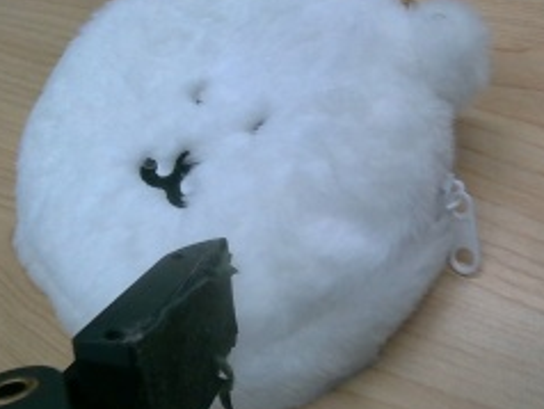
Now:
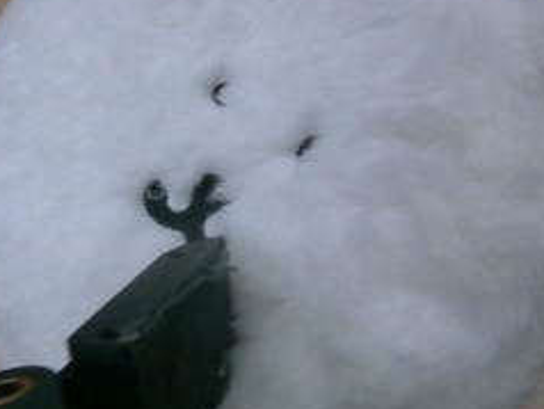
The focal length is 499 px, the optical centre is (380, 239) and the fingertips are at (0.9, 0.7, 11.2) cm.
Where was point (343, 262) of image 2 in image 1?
[282, 199]
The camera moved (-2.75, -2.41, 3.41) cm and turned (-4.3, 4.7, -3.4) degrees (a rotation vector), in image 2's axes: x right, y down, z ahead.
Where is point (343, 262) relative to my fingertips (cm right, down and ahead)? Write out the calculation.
In image 1: (282, 199)
Lens distortion: small
Corrected for the turn = (282, 199) rotated by (4.3, -4.7, 3.4) degrees = (241, 153)
Parallax in y = 153 - 262 = -109 px
Pixels from centre = 153 - 239 = -86 px
Depth = (focal length * move down - pixels from centre * move ahead) / parallax = (499 * (-2.41) - (-86) * 3.41) / (-109) = (-1202.59 - (-293.26)) / (-109) = -909.33 / (-109) = 8.3 cm
Right of the camera = (x - centre x) * depth / focal length = (343 - 380) * 8.3 / 499 = -0.6 cm
Down from the camera = (y - centre y) * depth / focal length = (262 - 239) * 8.3 / 499 = 0.4 cm
From the fingertips = (right, down, depth) - fingertips = (-0.6, 0.4, 8.3) - (0.9, 0.7, 11.2) = (-1.5, -0.3, -2.9) cm
If I closed now, would that point be between the fingertips? maybe
